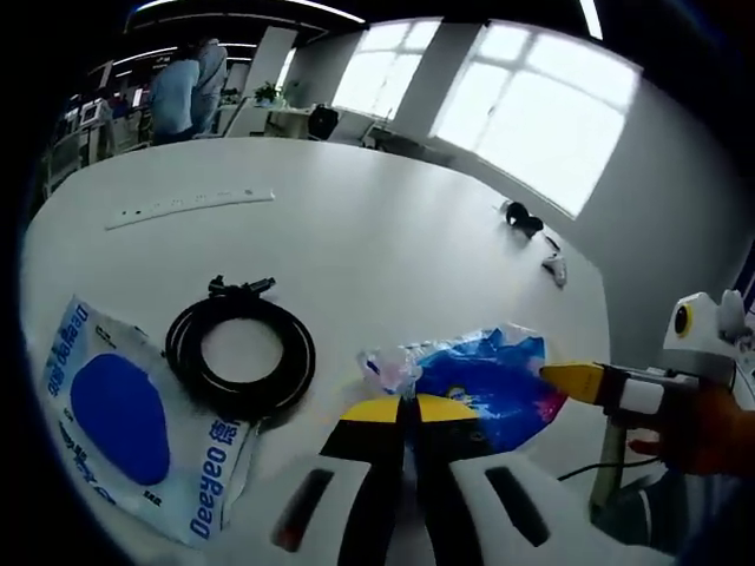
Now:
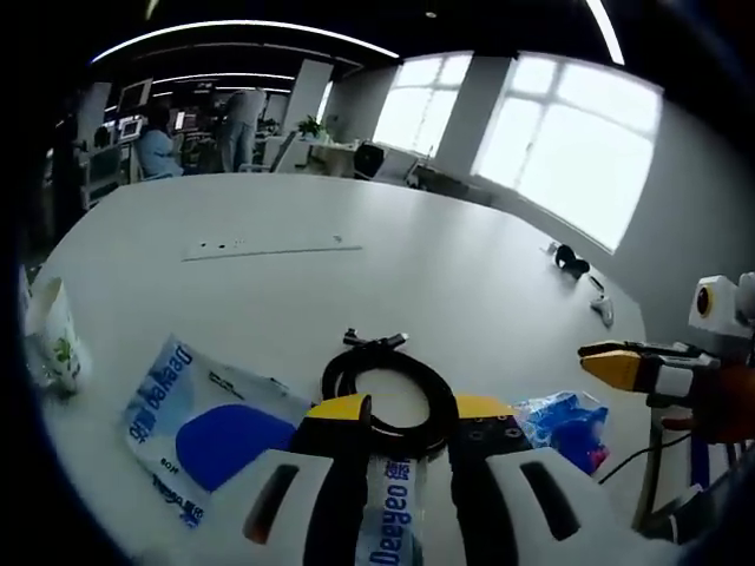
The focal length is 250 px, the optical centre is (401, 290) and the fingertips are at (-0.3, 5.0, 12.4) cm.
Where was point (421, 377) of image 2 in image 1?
[282, 327]
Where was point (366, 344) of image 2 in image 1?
[225, 291]
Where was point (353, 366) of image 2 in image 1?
[210, 316]
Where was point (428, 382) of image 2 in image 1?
[288, 332]
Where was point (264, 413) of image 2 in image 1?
[128, 361]
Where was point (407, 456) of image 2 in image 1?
[238, 419]
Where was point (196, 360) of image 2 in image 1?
[90, 316]
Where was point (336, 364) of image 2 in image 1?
[191, 312]
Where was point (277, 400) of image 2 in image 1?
[138, 348]
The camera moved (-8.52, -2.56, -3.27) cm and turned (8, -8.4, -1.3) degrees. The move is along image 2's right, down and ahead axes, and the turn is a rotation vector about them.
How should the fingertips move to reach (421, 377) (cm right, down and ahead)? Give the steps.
In image 1: (282, 327)
Lens distortion: too large to triangulate
Estimated depth ~ 21.2 cm
Right of the camera ~ 1.8 cm
Down from the camera ~ 7.8 cm
Offset = (right, down, depth) - fingertips = (1.8, 7.8, 21.2) - (-0.3, 5.0, 12.4) = (2.1, 2.8, 8.8) cm
Is that point where the fingertips would close? no
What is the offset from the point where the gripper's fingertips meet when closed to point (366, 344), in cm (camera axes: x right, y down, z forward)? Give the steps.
In image 1: (225, 291)
Lens distortion: too large to triangulate
Estimated depth ~ 21.9 cm
Right of the camera ~ -3.2 cm
Down from the camera ~ 4.9 cm
Offset = (right, down, depth) - fingertips = (-3.2, 4.9, 21.9) - (-0.3, 5.0, 12.4) = (-2.9, -0.1, 9.5) cm
Is that point where the fingertips would close? no
